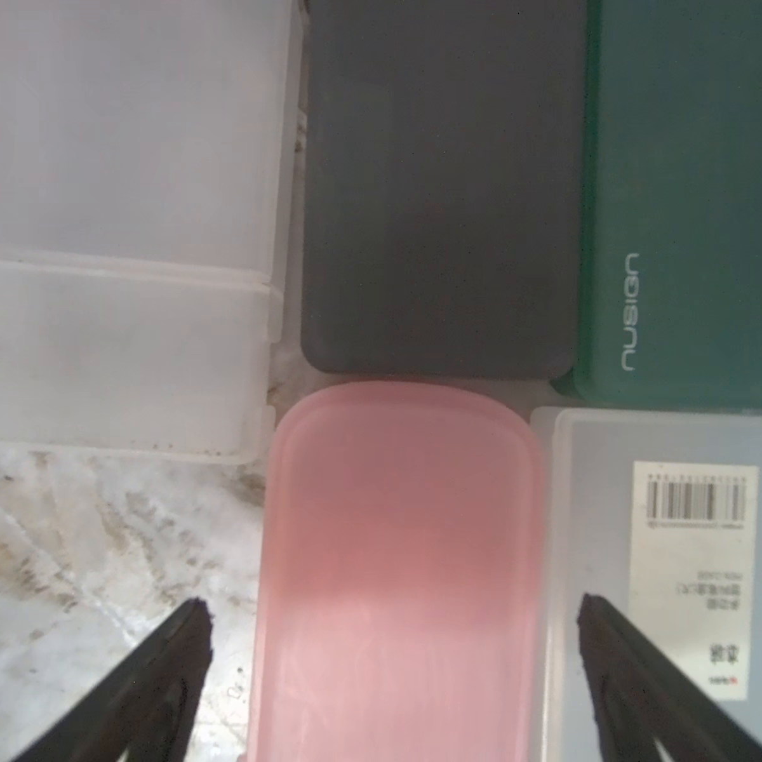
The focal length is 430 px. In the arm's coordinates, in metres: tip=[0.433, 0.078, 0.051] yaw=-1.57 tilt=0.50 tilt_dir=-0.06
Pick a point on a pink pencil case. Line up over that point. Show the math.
Pink pencil case: at (401, 528)
Where the gripper would land: (396, 589)
Offset right in the picture ~ 0.001 m
Offset up in the picture ~ 0.015 m
Picture right, in the arm's axes = (cos(yaw), sin(yaw)) = (cos(-1.57), sin(-1.57)) = (0.001, -1.000)
Picture up, in the arm's axes = (-sin(yaw), cos(yaw)) = (1.000, 0.001)
Move = offset right * picture right + offset up * picture up = 0.001 * (0.001, -1.000) + 0.015 * (1.000, 0.001) = (0.015, -0.001) m
Target = tip + move = (0.433, 0.078) + (0.015, -0.001) = (0.448, 0.077) m
Distance to move = sqrt(0.015**2 + (-0.001)**2) = 0.015 m
Lined up to begin with (within 0.02 m)? 0.015 < 0.02, so yes
